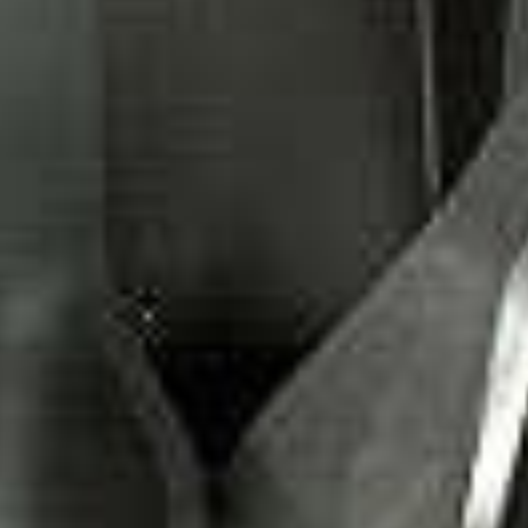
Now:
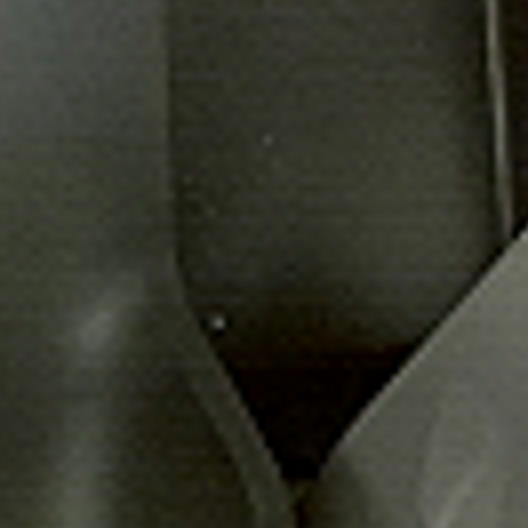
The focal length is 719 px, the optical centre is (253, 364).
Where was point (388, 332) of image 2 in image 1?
[308, 325]
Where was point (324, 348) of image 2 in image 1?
[254, 342]
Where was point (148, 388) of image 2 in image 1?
[74, 373]
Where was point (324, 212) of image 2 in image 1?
[256, 213]
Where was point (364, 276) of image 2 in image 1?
[294, 275]
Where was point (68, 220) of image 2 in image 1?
[1, 213]
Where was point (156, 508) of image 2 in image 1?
[79, 485]
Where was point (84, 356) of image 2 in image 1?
[14, 341]
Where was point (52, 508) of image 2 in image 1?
out of view
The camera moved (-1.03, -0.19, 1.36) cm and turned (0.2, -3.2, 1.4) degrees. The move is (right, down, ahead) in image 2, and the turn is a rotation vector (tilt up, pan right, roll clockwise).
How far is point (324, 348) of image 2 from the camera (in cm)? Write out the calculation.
Same point in image 1: (254, 342)
Lens distortion: small
With the camera's turn undone = (254, 342) rotated by (-0.2, 3.2, -1.4) degrees = (294, 344)
Parallax in x = 294 - 324 = -30 px
Pixels from centre = 294 - 253 = 41 px
Depth = (focal length * move right - pixels from centre * move ahead) / parallax = (719 * (-1.03) - 41 * 1.36) / (-30) = (-740.57 - 55.76) / (-30) = -796.33 / (-30) = 26.5 cm
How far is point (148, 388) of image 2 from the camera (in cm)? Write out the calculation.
Same point in image 1: (74, 373)
Lens distortion: small
With the camera's turn undone = (74, 373) rotated by (-0.2, 3.2, -1.4) degrees = (116, 379)
Parallax in x = 116 - 148 = -32 px
Pixels from centre = 116 - 253 = -137 px
Depth = (focal length * move right - pixels from centre * move ahead) / parallax = (719 * (-1.03) - (-137) * 1.36) / (-32) = (-740.57 - (-186.32)) / (-32) = -554.25 / (-32) = 17.3 cm
